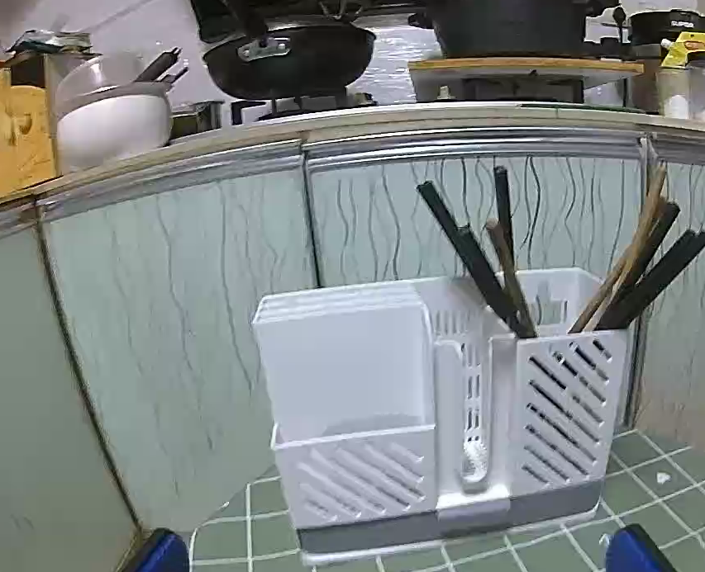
**Question:** how far the spot at pixel (x=591, y=32) from the spot at pixel (x=527, y=238)
(1) 44 cm
(2) 78 cm
**Answer:** (2)

**Question:** how far the spot at pixel (x=32, y=189) from the spot at pixel (x=142, y=355)
(1) 140 cm
(2) 34 cm
(3) 285 cm
(4) 69 cm
**Answer:** (2)

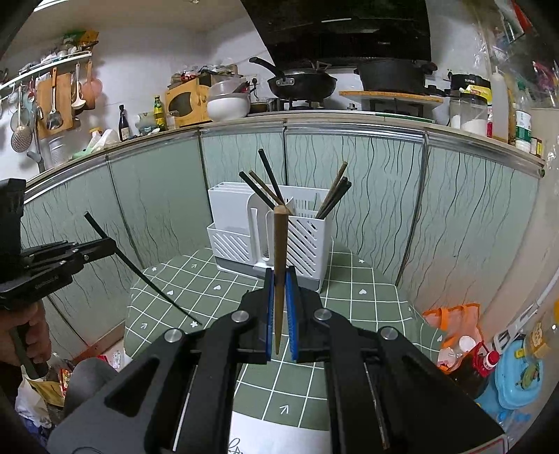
**Question:** how far the spot at pixel (x=316, y=218) from the spot at pixel (x=163, y=61)
(1) 46 cm
(2) 85 cm
(3) 156 cm
**Answer:** (3)

**Question:** how far the spot at pixel (x=261, y=294) from the spot at pixel (x=368, y=200)
(1) 60 cm
(2) 107 cm
(3) 189 cm
(4) 34 cm
**Answer:** (1)

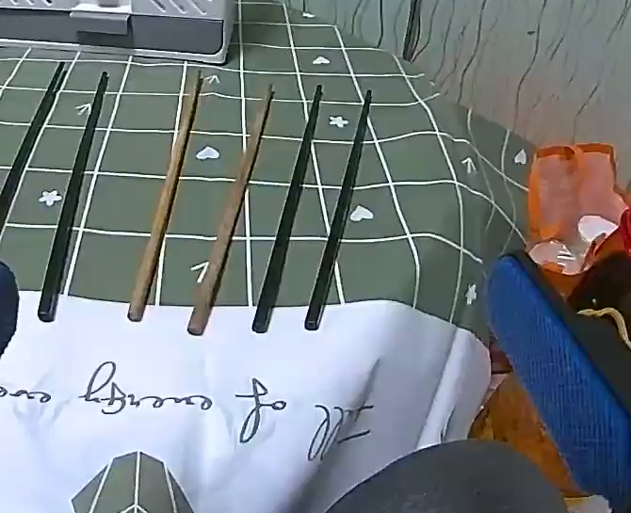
**Question:** how far the spot at pixel (x=222, y=57) from the spot at pixel (x=86, y=90)
(1) 24 cm
(2) 3 cm
(3) 6 cm
(4) 12 cm
**Answer:** (4)

**Question:** how far the spot at pixel (x=255, y=331) from the spot at pixel (x=382, y=228)
(1) 11 cm
(2) 23 cm
**Answer:** (1)

